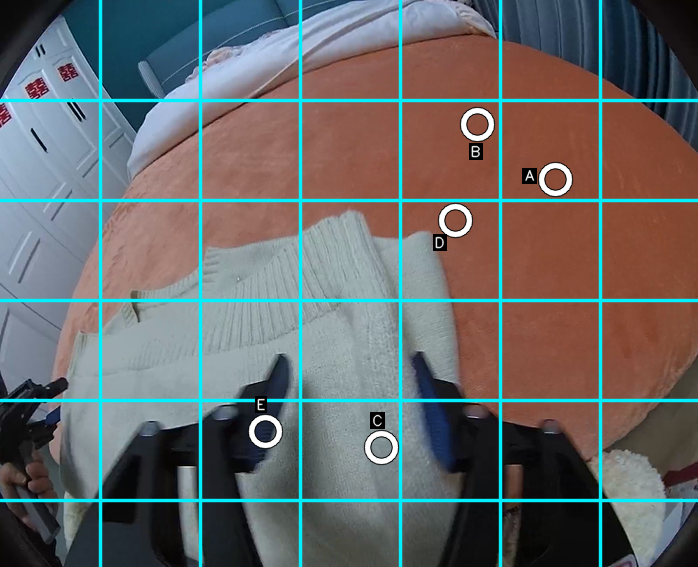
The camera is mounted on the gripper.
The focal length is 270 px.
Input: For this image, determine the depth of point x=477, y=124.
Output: 266 mm
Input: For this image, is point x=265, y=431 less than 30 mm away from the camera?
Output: no
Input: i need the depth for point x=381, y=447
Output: 105 mm
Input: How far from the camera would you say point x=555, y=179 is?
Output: 191 mm
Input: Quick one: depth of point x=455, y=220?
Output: 196 mm
